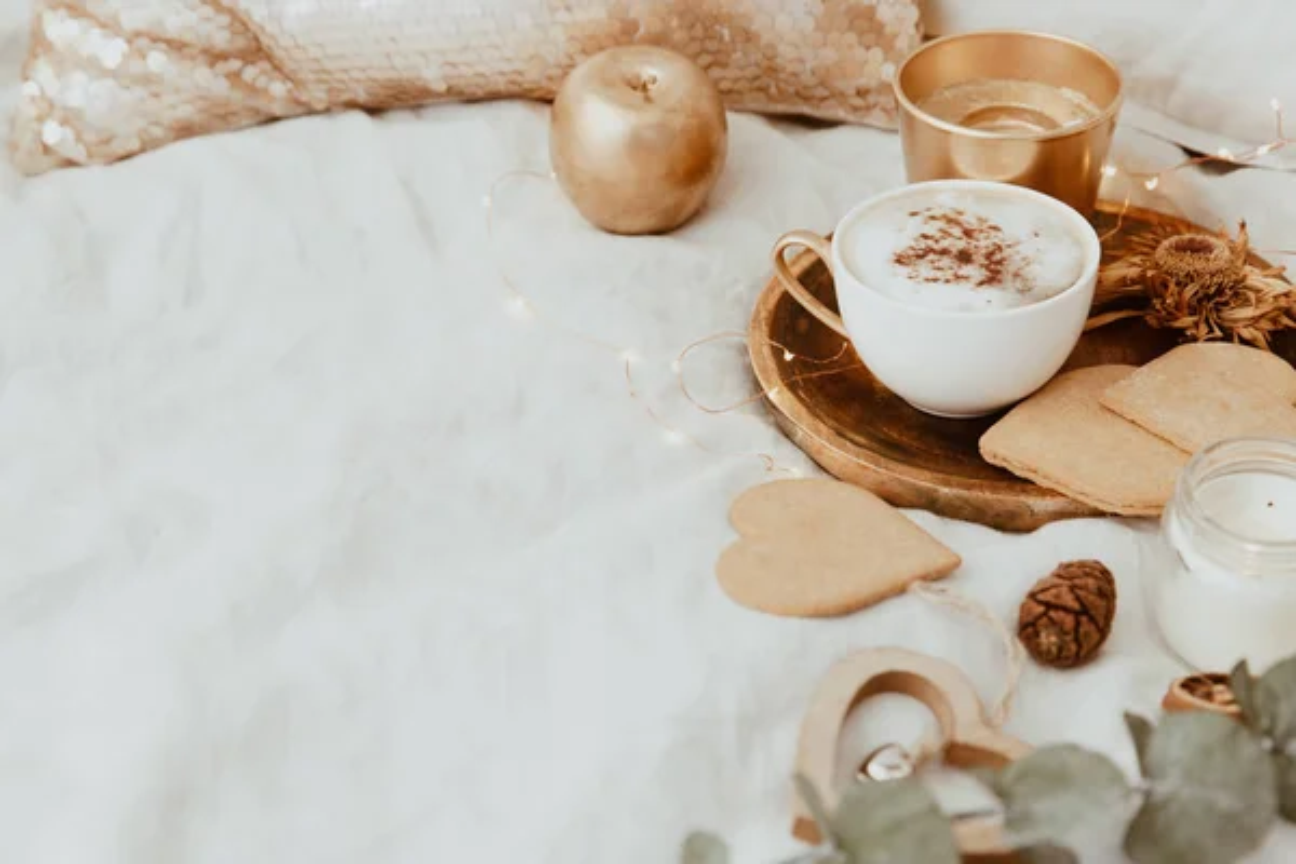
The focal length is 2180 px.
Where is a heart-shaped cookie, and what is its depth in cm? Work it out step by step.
Pixel: (824, 549)
Opposite edges: (726, 549), (957, 556)
Apparent span = sqrt((957 - 726)^2 + (556 - 549)^2) = 231 px
Actual span ≈ 8.4 cm
Distance from the camera = focal length * actual span / apparent span = 2180 * 8.4 / 231 = 79.3 cm
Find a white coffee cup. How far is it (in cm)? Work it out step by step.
Pixel: (947, 335)
Opposite edges: (778, 279), (1076, 335)
Apparent span = sqrt((1076 - 778)^2 + (335 - 279)^2) = 303 px
Actual span ≈ 11.4 cm
Distance from the camera = focal length * actual span / apparent span = 2180 * 11.4 / 303 = 82.0 cm
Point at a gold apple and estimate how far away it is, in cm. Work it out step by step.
Pixel: (638, 139)
Opposite edges: (636, 232), (640, 46)
Apparent span = sqrt((640 - 636)^2 + (232 - 46)^2) = 186 px
Actual span ≈ 8.1 cm
Distance from the camera = focal length * actual span / apparent span = 2180 * 8.1 / 186 = 94.9 cm
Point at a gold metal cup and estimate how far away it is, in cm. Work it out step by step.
Pixel: (1009, 150)
Opposite edges: (897, 96), (1115, 128)
Apparent span = sqrt((1115 - 897)^2 + (128 - 96)^2) = 220 px
Actual span ≈ 9.2 cm
Distance from the camera = focal length * actual span / apparent span = 2180 * 9.2 / 220 = 91.2 cm
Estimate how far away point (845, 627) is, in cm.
77.8
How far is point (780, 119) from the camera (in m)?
1.061
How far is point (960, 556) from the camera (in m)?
0.800
